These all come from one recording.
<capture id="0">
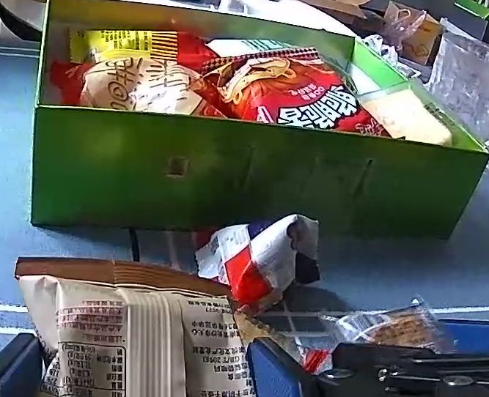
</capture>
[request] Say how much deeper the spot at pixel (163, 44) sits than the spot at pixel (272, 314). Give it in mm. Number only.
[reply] 137
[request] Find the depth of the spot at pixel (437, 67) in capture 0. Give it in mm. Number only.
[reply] 458
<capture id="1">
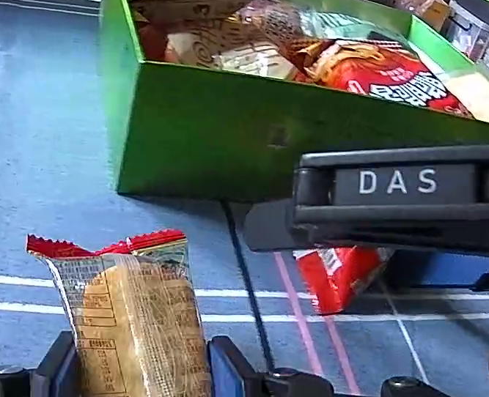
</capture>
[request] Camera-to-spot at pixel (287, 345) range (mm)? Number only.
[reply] 209
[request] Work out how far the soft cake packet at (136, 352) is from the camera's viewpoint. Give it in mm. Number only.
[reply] 128
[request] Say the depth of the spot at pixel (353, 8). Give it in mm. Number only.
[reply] 436
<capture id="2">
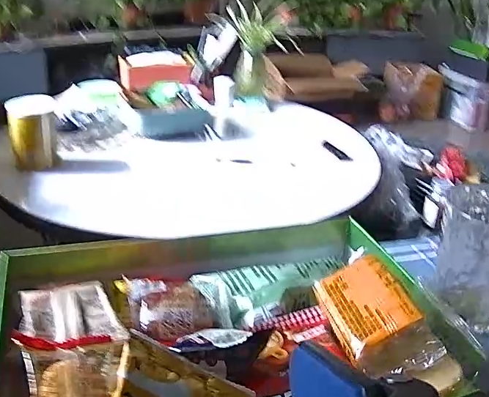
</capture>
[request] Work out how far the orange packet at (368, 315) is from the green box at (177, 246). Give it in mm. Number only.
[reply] 161
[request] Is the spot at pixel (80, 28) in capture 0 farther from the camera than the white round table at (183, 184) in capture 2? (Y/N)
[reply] N
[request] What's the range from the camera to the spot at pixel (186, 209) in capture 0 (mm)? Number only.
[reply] 285
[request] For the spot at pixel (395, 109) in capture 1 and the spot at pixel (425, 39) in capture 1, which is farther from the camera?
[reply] spot at pixel (425, 39) in capture 1
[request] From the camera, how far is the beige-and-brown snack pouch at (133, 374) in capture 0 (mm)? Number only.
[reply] 127
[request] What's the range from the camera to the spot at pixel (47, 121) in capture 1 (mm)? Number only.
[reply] 278
